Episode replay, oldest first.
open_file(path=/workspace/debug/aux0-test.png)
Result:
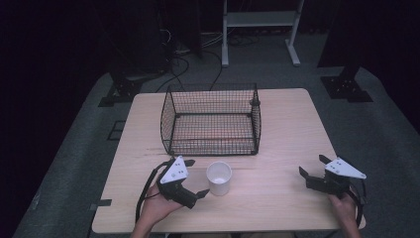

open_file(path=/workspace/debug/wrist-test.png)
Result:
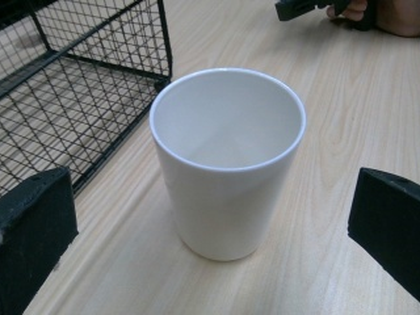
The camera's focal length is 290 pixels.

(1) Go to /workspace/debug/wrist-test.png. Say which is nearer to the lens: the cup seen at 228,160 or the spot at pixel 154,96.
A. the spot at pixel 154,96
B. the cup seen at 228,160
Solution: B
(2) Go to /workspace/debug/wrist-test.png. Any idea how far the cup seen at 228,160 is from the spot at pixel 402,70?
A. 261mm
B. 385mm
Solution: A
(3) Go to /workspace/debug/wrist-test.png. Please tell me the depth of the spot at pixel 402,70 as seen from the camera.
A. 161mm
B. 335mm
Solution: B
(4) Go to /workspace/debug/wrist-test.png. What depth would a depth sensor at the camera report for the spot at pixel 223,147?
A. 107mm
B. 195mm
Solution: B
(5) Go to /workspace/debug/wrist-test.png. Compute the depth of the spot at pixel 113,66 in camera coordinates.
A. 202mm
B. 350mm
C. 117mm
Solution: B
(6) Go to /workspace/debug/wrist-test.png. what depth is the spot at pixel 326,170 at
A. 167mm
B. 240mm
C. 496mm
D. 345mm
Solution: B
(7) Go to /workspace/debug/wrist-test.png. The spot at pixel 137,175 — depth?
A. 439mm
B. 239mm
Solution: B
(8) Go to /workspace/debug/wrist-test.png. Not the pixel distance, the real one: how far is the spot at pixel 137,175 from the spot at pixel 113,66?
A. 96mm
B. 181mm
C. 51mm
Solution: B
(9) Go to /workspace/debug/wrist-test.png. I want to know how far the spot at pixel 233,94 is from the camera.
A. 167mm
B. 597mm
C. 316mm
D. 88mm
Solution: A
